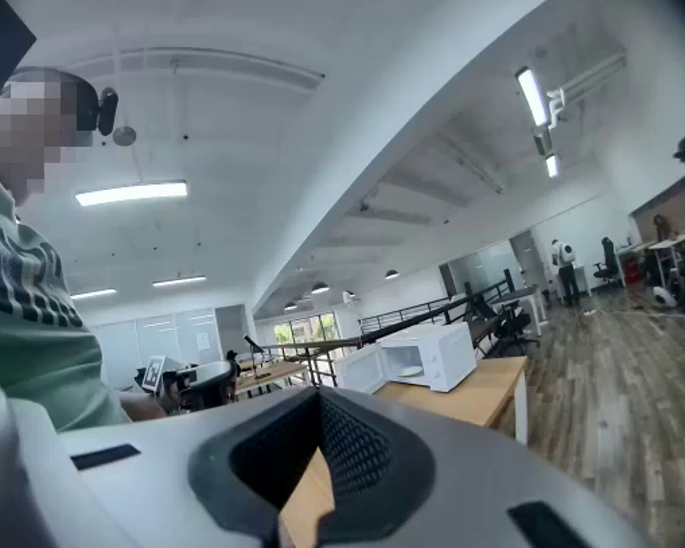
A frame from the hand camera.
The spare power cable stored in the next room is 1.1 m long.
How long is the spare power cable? 1.1 m
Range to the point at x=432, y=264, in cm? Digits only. 652
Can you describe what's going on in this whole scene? This is a wide, tilted view of a bright, open workspace with white ceilings and long ceiling lights. A white microwave with its door open sits on a wooden table, and a person in a green and patterned top is close by on the left. Black railings, desks, office chairs and windows can be seen further back.
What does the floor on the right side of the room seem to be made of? It seems to be made of wood or wood-look planks.
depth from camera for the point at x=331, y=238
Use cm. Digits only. 567
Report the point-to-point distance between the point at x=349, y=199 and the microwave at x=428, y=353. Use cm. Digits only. 137
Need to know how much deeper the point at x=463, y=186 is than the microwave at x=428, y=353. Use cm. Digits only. 384
